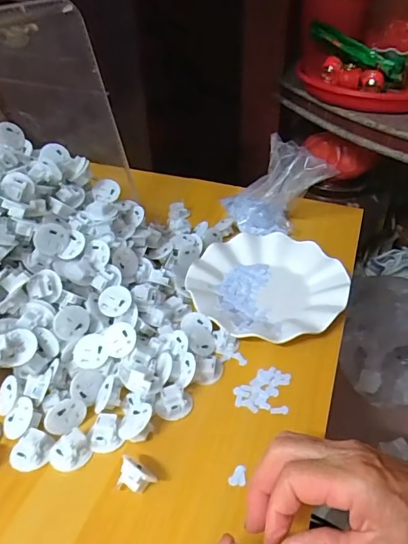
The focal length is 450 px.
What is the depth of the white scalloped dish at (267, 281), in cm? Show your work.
Endpoints: (184, 285), (350, 285)
Physical span ≈ 20.0 cm
Apparent span = 350 − 184 = 166 px
Depth = focal length × physical span ÷ apparent span = 450 × 20.0 ÷ 166 = 54.2 cm
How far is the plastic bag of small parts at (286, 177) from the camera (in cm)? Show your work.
Endpoints: (304, 147), (241, 232)
Physical span ≈ 15.3 cm
Apparent span = √((304 − 241)² + (232 − 147)²) = 106 px
Depth = focal length × physical span ÷ apparent span = 450 × 15.3 ÷ 106 = 65.0 cm
